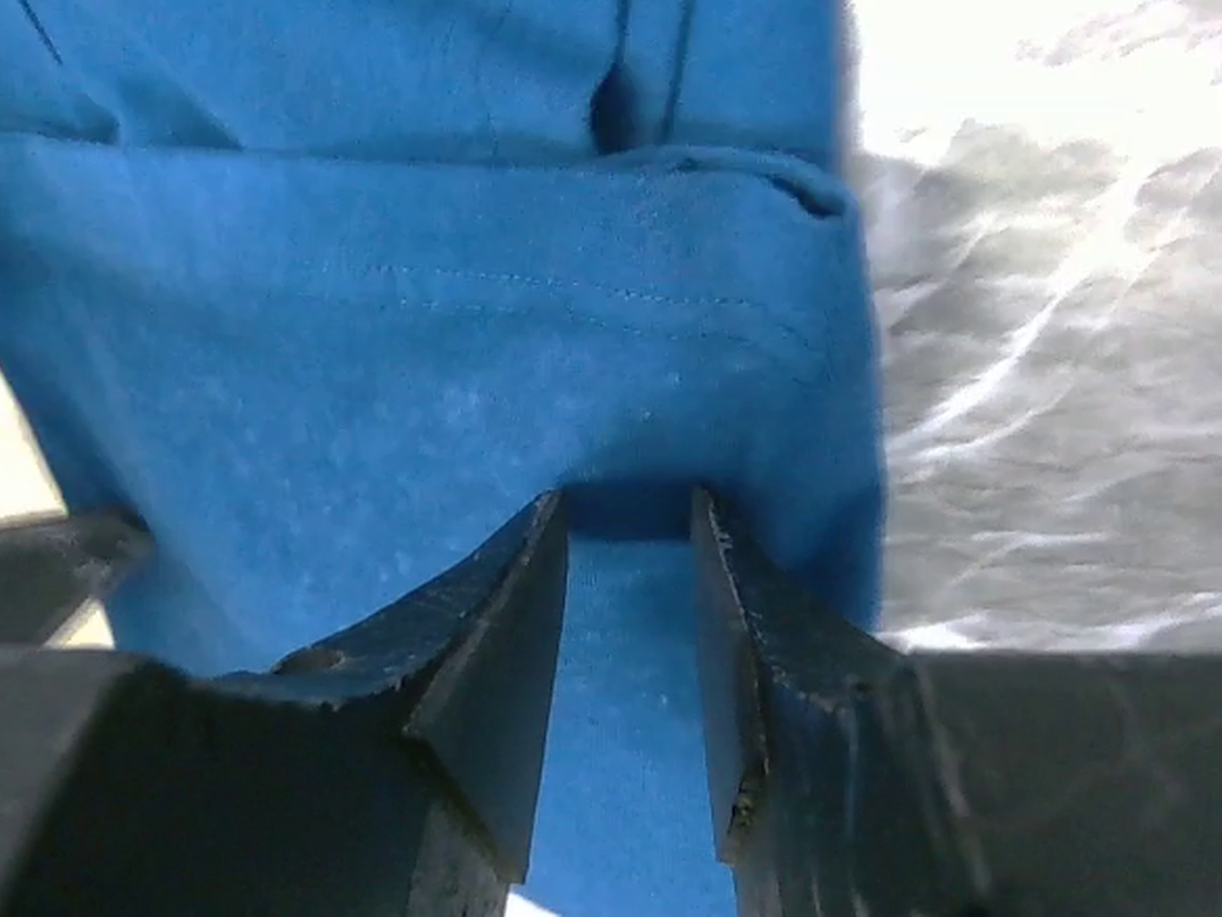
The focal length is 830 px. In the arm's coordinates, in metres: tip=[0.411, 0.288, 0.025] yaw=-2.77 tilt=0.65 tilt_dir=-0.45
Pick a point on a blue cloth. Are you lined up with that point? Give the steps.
Blue cloth: pixel (386, 225)
Where the gripper would land if it went straight down: (627, 512)
Offset right in the picture ≈ -0.044 m
Offset up in the picture ≈ 0.048 m
Picture right, in the arm's axes = (cos(yaw), sin(yaw)) = (cos(-2.77), sin(-2.77)) = (-0.932, -0.363)
Picture up, in the arm's axes = (-sin(yaw), cos(yaw)) = (0.363, -0.932)
Move = offset right × picture right + offset up × picture up = -0.044 × (-0.932, -0.363) + 0.048 × (0.363, -0.932) = (0.058, -0.029) m
Target = tip + move = (0.411, 0.288) + (0.058, -0.029) = (0.469, 0.259) m
Length of the move = √(0.058² + (-0.029)²) = 0.065 m
Lined up (within 0.02 m)? 0.065 ≥ 0.02, so no
